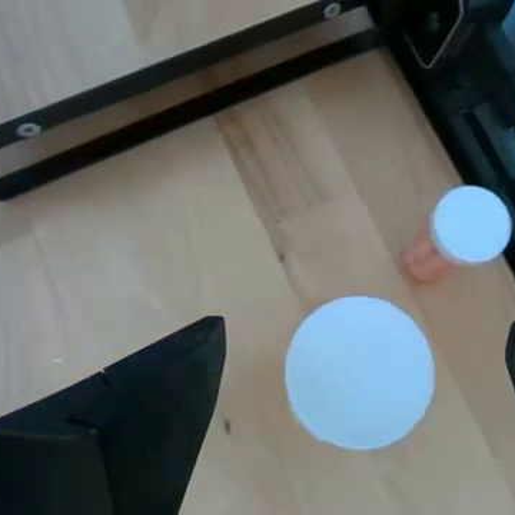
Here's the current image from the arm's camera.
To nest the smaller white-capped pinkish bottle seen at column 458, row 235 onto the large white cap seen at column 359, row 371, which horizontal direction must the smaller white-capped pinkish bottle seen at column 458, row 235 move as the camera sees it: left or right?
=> left
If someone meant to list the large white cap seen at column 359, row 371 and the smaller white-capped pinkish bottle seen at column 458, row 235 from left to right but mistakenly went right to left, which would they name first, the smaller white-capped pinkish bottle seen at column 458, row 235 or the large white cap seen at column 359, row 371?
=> the smaller white-capped pinkish bottle
